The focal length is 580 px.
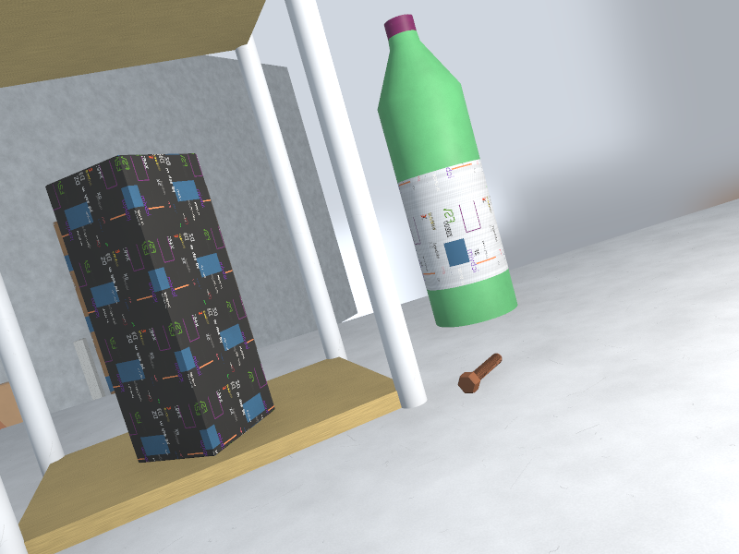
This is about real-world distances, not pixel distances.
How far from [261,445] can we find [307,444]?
29 mm

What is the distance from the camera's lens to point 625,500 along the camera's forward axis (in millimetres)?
223

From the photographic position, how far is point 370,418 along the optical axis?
15.24 inches

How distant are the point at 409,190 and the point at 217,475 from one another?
13.12 inches

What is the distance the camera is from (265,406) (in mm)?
420

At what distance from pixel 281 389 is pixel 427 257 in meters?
0.20

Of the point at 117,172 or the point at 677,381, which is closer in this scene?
the point at 677,381

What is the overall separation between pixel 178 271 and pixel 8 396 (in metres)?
2.07

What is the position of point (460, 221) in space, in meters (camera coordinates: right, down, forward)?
(0.088, -0.054, 0.563)

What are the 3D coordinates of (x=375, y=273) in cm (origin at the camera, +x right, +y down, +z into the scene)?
(0.4, -0.2, 37.9)

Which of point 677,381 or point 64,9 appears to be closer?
point 677,381

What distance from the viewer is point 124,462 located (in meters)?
0.41

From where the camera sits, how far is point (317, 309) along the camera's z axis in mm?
538

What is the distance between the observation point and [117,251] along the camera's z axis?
1.188 feet

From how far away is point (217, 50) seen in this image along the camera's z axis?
19.93 inches

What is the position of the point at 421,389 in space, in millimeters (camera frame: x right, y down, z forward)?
(35, 76, 392)

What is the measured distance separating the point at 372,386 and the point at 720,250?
1.333 feet

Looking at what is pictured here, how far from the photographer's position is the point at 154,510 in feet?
1.11

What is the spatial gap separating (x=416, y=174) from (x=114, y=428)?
0.39 m

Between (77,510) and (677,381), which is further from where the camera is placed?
(77,510)

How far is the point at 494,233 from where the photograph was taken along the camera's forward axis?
581 millimetres
